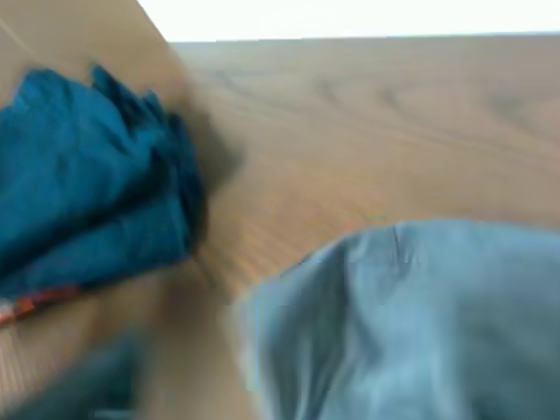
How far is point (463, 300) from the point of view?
0.229 metres

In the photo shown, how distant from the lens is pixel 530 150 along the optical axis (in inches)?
11.14

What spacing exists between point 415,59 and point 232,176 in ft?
0.687

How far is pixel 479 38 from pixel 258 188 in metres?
0.243

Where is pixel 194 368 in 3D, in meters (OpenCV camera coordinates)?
(-0.060, 0.111, 0.308)

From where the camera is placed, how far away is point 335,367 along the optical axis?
0.789 ft

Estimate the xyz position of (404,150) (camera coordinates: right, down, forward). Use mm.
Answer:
(99, -48, 339)

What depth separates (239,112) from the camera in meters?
0.502

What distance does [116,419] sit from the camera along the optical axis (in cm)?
7.6

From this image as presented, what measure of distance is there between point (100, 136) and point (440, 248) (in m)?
0.301

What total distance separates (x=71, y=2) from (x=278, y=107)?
0.478m

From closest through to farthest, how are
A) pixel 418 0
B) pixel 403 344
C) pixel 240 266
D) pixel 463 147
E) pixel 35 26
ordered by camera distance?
pixel 403 344 < pixel 463 147 < pixel 240 266 < pixel 418 0 < pixel 35 26

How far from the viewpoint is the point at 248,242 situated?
361 mm

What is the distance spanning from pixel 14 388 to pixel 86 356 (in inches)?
3.18

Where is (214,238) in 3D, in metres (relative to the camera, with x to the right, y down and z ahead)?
(-0.058, 0.024, 0.384)

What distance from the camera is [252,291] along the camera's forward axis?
0.319 meters

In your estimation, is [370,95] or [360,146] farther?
[370,95]

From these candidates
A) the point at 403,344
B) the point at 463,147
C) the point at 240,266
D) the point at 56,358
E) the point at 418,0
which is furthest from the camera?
the point at 418,0

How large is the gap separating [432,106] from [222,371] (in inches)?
10.40

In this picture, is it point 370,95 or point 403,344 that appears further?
point 370,95

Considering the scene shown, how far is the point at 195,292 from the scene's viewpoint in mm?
353

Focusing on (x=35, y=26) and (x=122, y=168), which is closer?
(x=122, y=168)

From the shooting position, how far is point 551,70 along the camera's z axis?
31.7cm
